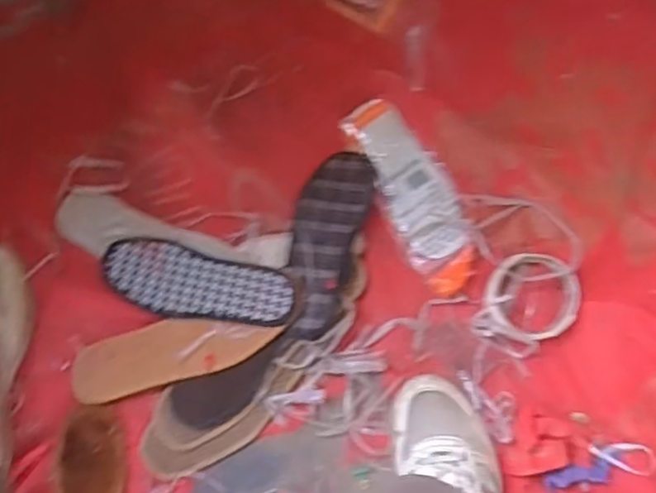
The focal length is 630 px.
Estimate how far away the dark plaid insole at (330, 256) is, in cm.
64.0
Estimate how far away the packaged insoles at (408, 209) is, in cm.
66.2
